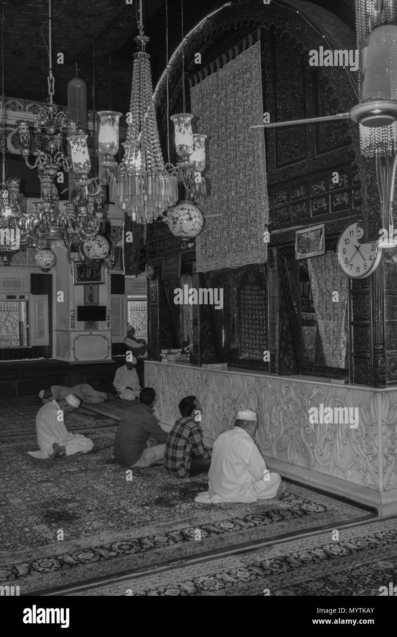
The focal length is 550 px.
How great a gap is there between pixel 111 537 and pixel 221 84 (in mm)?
4447

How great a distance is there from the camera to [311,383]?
4453 mm

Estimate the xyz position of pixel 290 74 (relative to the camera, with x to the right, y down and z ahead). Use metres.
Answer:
(0.81, -2.15, 4.87)

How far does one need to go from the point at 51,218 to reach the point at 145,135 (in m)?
2.16

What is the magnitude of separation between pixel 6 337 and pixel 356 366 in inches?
329

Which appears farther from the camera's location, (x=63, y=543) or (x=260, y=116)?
(x=260, y=116)

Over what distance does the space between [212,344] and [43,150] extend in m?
2.69

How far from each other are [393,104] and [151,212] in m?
2.08

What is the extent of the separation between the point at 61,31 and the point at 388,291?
523cm

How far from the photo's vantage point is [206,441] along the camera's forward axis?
595 cm

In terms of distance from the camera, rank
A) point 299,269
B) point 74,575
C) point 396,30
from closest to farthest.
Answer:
point 396,30 < point 74,575 < point 299,269

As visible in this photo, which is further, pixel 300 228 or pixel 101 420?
pixel 101 420

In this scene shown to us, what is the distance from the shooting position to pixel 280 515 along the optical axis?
3.74 m

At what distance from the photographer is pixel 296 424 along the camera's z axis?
4.62 m

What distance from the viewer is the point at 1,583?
279 cm

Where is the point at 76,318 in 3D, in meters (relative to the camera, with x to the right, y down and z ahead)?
(-2.31, 0.00, 10.45)

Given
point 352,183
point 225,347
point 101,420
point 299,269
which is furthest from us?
point 101,420

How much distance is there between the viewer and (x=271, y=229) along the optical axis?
507cm

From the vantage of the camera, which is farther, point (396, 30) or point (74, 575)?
point (74, 575)

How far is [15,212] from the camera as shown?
5750 millimetres

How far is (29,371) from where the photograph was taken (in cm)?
980

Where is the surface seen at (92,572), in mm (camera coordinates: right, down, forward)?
(-560, 1344, 2924)

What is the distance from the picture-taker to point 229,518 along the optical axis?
371cm
